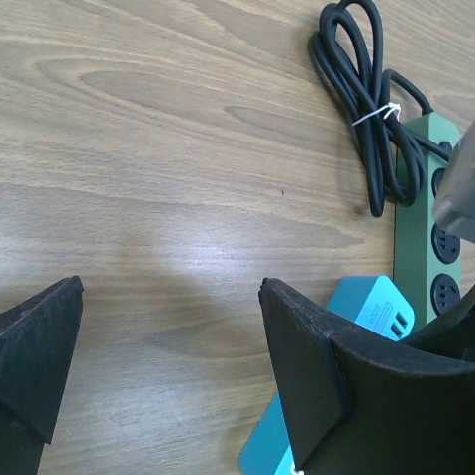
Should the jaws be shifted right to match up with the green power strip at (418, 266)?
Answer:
yep
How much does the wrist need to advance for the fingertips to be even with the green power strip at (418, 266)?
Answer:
Along where the gripper points, the separation between its tips and the green power strip at (418, 266) is 0.092 m.
